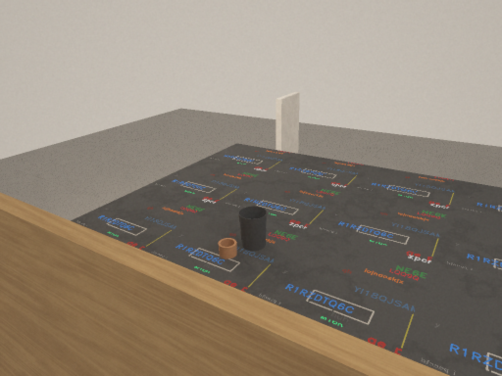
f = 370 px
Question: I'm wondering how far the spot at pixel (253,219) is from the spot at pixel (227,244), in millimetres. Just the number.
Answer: 98

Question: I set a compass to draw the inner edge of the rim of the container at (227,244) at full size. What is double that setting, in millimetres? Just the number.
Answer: 34

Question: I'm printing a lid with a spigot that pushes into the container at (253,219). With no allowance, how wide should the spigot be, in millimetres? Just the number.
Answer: 66

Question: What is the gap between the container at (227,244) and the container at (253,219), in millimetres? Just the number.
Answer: 20

